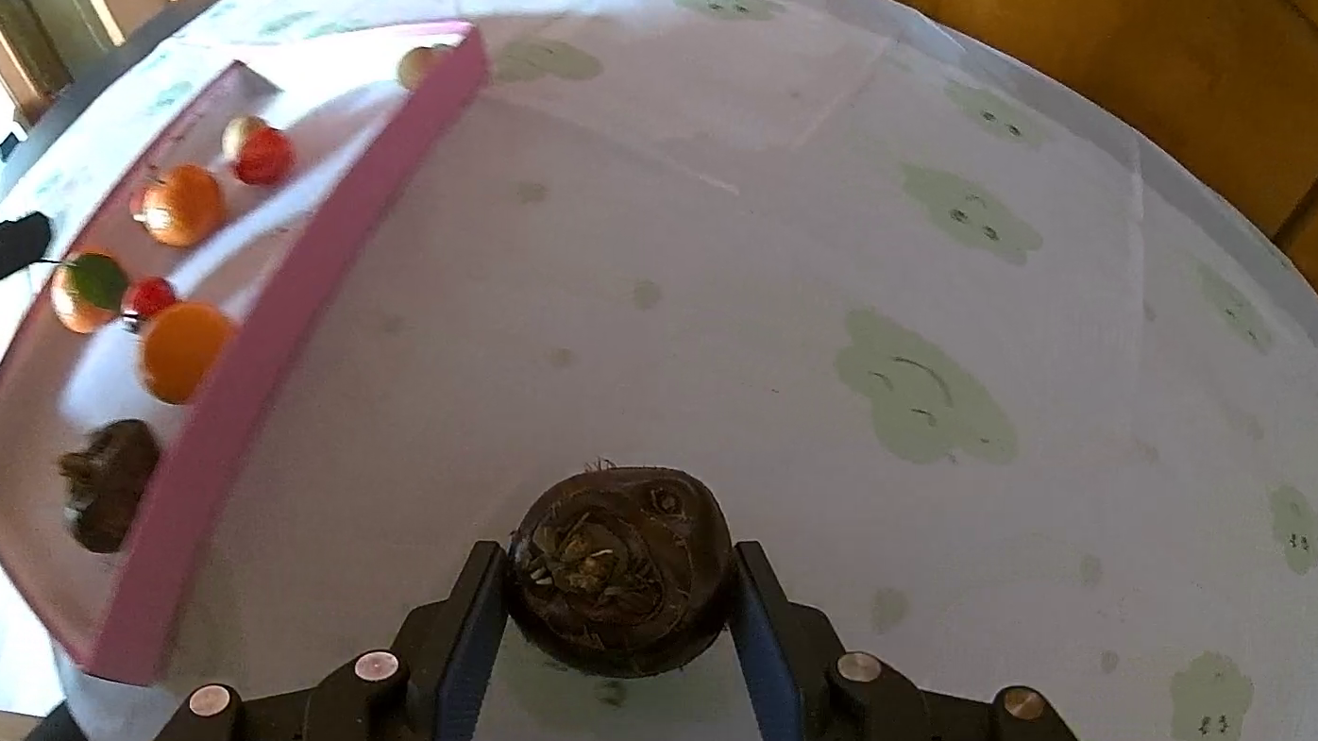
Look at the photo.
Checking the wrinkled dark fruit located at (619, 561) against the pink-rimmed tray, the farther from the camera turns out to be the pink-rimmed tray.
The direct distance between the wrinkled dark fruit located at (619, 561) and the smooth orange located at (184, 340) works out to 0.156 m.
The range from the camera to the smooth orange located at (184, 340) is 0.150 m.
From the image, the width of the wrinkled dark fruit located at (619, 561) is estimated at 0.044 m.
